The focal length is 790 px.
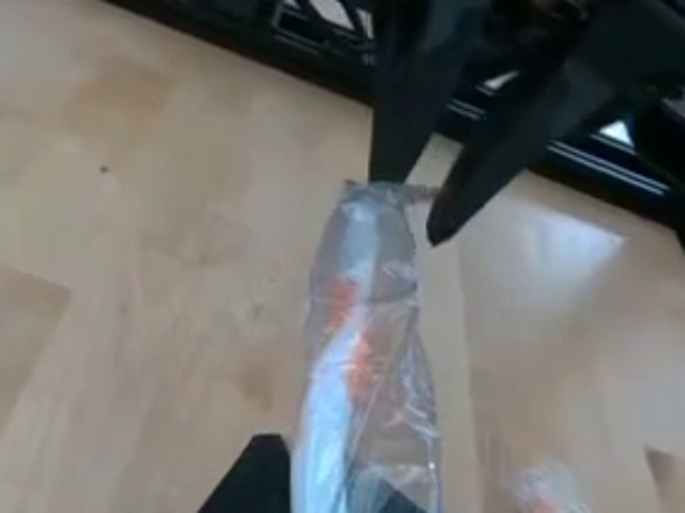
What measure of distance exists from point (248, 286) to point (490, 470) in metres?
0.135

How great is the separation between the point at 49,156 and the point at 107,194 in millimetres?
36

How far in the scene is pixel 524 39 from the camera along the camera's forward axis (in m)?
0.241

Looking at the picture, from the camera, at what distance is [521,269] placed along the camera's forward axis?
48.5cm

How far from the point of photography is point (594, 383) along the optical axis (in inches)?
16.72

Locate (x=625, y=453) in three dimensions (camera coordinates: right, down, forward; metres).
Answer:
(0.133, 0.095, 0.391)

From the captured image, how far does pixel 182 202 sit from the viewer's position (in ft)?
1.297

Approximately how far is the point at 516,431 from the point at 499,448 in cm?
1.8

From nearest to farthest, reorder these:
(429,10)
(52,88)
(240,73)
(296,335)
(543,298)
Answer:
(429,10) → (296,335) → (52,88) → (543,298) → (240,73)

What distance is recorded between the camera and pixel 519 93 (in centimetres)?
22.8

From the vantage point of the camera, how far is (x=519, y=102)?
222 millimetres

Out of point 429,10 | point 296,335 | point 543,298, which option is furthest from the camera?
point 543,298

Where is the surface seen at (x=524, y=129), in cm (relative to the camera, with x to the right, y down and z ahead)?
(4.4, -3.1, 20.9)

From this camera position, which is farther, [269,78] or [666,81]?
[269,78]

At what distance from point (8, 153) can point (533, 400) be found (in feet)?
0.921

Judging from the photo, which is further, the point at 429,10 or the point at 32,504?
the point at 32,504

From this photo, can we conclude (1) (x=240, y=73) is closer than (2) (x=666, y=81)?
No

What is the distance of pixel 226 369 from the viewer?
32.0cm

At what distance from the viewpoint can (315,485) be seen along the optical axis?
3.27 inches

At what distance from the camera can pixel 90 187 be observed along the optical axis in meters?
0.373

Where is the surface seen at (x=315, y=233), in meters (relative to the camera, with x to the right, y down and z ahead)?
(-0.016, -0.012, 0.424)

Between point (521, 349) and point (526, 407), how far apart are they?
4.3 centimetres

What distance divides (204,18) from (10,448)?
0.368 metres
